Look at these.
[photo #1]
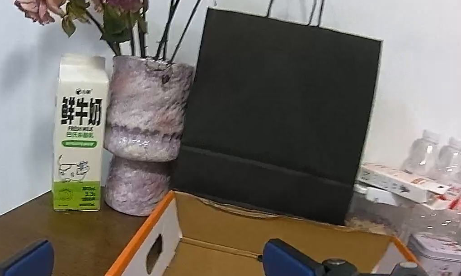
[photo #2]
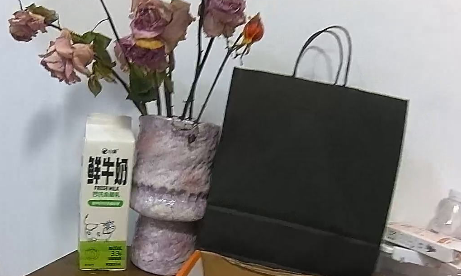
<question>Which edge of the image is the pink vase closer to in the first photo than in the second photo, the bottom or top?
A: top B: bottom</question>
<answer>A</answer>
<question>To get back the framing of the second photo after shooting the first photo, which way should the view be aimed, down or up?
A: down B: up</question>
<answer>B</answer>
